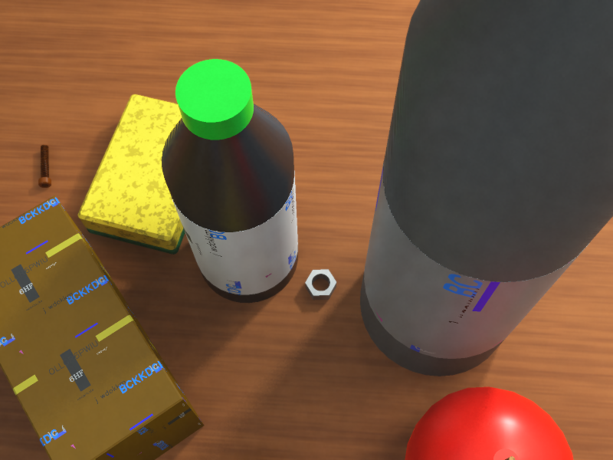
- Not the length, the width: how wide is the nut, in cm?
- Maybe 1.8cm.
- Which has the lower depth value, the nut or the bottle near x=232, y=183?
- The nearer one is the bottle.
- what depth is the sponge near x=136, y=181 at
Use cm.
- The sponge near x=136, y=181 sits about 44.0cm away.
